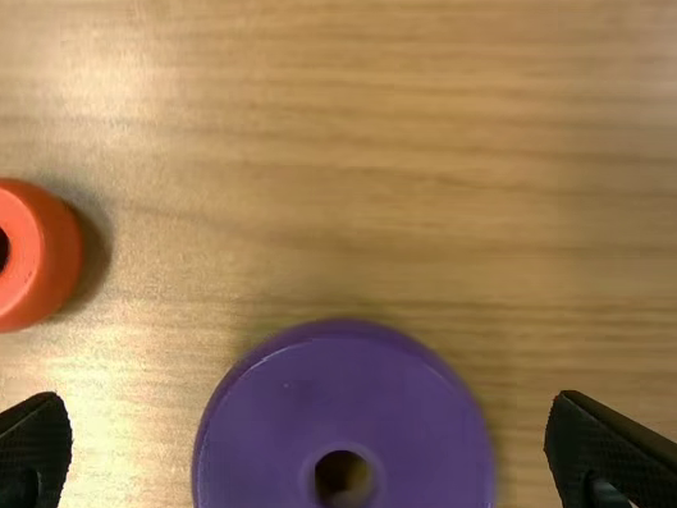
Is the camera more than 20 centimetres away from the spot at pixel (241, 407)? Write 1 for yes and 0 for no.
0

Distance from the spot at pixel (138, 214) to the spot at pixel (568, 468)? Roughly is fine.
13 centimetres

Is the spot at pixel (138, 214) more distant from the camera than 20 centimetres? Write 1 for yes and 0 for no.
0

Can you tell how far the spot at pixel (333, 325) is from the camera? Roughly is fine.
13 centimetres

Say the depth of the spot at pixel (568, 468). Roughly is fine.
9 centimetres

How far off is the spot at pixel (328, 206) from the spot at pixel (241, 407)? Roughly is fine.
6 centimetres

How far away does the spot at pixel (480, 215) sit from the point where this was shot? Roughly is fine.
15 centimetres

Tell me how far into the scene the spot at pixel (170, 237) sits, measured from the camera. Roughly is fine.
15 centimetres

